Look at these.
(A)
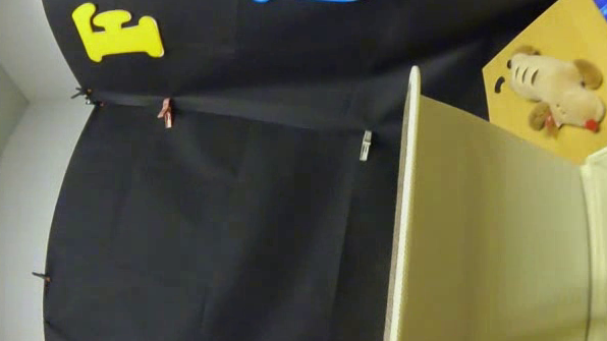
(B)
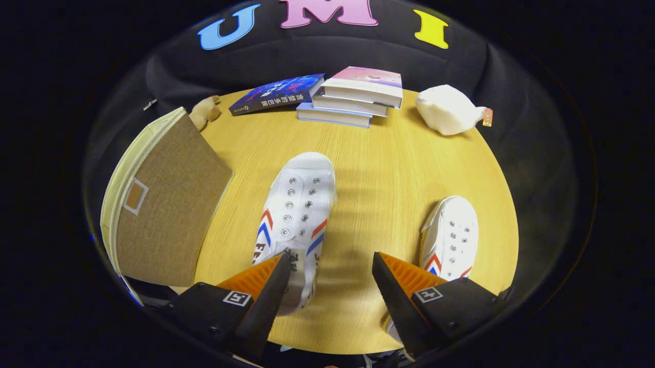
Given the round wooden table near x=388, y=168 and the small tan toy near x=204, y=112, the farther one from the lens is the small tan toy.
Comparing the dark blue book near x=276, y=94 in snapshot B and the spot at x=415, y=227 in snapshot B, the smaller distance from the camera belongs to the spot at x=415, y=227 in snapshot B.
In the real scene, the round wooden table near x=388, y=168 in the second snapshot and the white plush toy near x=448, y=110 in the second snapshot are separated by eight inches, point to point.
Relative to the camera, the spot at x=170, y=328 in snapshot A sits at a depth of thirty-one inches.
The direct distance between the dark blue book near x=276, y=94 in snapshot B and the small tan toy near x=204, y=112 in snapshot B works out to twelve inches.
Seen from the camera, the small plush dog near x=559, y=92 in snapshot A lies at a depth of sixteen inches.
